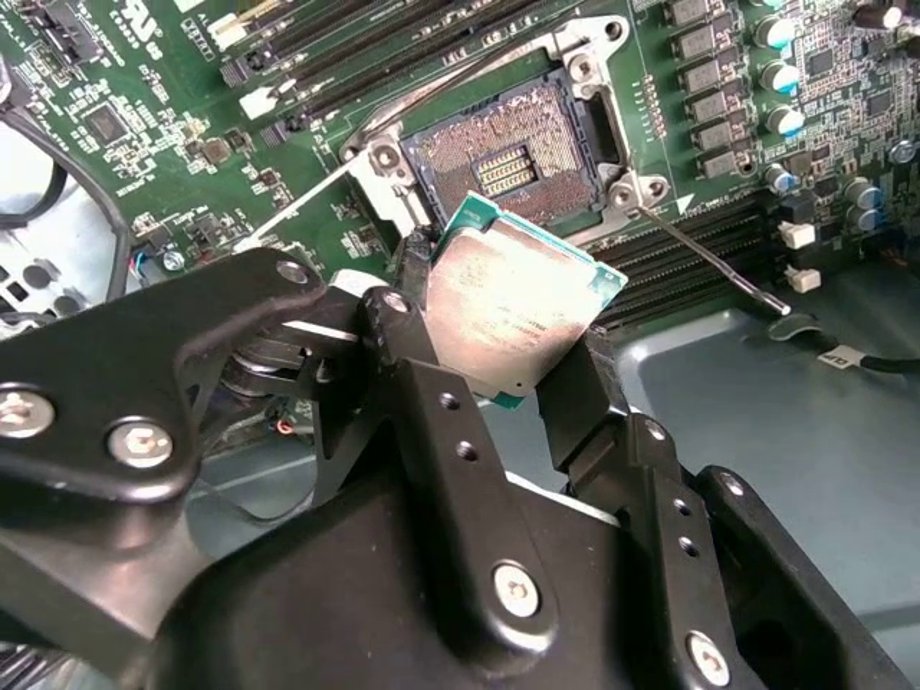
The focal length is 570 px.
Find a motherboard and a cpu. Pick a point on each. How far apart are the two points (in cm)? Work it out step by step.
Motherboard: pixel (174, 85), depth: about 18.8 cm
Cpu: pixel (511, 309), depth: about 14.2 cm
Gap in the image plane: about 13.3 cm
Depth gap = 18.8 - 14.2 = 4.6 cm
Straight-line distance = sqrt(gap in the image plane^2 + depth gap^2) = sqrt(13.3^2 + 4.6^2) = 14.1 cm
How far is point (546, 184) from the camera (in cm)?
20.3
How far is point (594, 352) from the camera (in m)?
0.141
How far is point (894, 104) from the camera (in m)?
0.187
